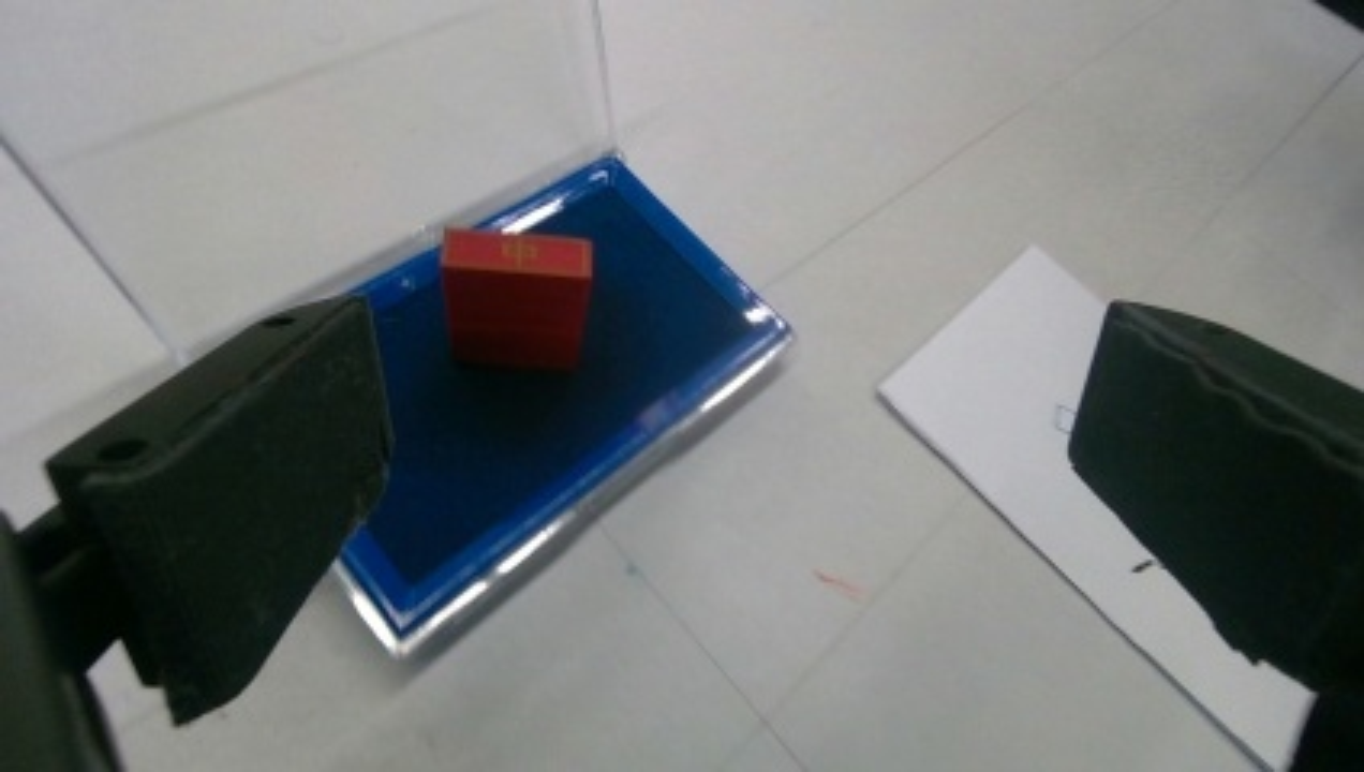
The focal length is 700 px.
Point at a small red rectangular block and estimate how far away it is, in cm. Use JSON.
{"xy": [519, 297], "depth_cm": 15.9}
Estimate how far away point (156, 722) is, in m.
0.146
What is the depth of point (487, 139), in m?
0.241
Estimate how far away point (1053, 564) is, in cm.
20.8
